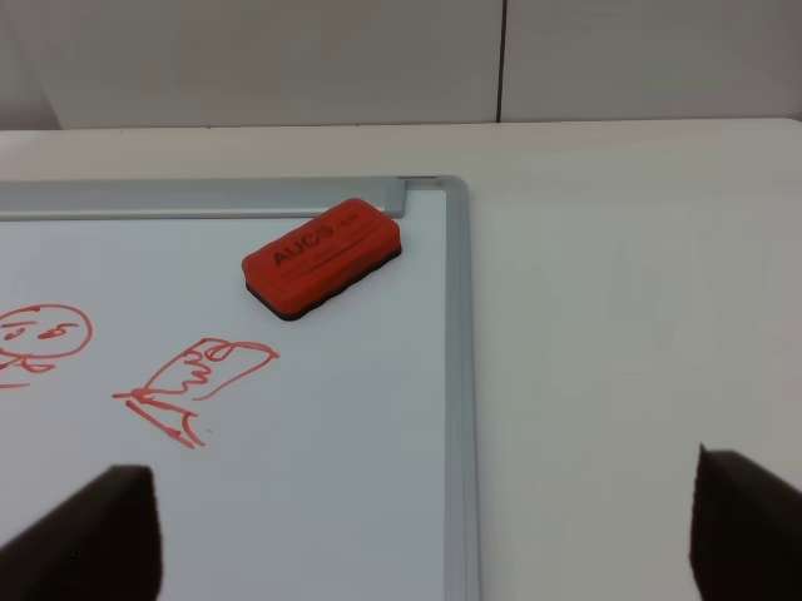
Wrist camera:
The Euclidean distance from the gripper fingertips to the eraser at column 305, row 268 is 41.2cm.
